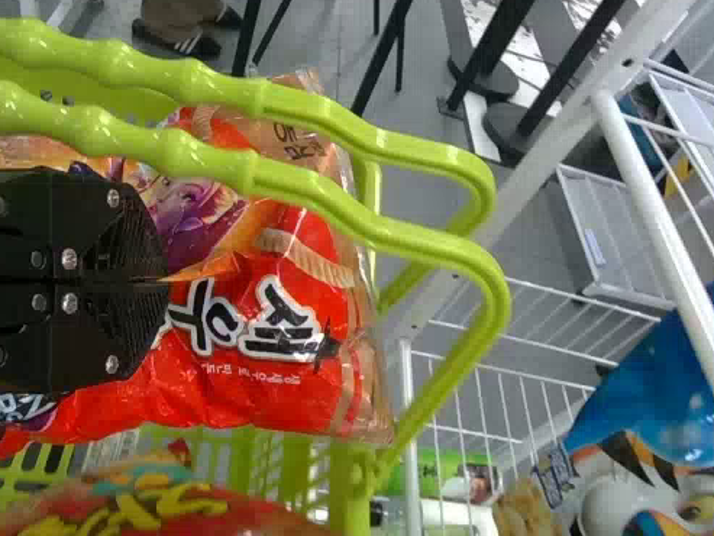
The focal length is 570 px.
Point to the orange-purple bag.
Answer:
(312, 260)

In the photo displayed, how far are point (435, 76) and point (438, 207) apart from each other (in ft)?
2.40

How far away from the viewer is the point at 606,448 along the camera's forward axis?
37.9 centimetres

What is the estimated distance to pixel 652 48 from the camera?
29.9 cm

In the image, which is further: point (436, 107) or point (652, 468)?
point (436, 107)

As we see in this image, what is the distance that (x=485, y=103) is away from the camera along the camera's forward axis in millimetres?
2236

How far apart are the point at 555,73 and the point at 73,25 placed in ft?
5.08

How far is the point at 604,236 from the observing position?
1794 mm

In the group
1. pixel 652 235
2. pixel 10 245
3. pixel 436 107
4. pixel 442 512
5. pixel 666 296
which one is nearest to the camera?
pixel 10 245

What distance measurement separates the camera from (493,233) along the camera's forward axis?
410 millimetres

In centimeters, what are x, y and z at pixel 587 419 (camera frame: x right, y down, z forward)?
(17.0, 11.2, 41.8)

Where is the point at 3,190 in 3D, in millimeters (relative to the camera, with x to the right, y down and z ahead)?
(-70, -15, 112)

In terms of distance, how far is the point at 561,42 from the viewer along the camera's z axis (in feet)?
9.78

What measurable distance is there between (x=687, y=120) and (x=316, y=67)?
116.4 cm

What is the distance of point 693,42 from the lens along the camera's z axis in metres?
2.07

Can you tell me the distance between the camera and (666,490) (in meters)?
0.34

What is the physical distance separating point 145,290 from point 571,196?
6.234 feet

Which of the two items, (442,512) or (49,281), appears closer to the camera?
(49,281)
